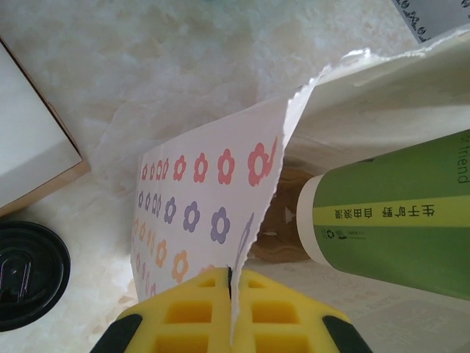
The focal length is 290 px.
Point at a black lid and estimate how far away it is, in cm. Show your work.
Location: (34, 257)
Endpoints: (35, 223), (35, 320)
Apparent size = 320 - 223 = 97 px
Physical size ≈ 8.4 cm
Distance = focal length * physical size / apparent size = 290 * 8.4 / 97 = 25.1 cm
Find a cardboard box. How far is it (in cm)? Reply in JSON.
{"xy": [41, 159], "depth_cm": 27.8}
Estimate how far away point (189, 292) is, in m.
0.075
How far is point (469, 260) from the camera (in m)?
0.103
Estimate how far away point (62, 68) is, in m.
0.305
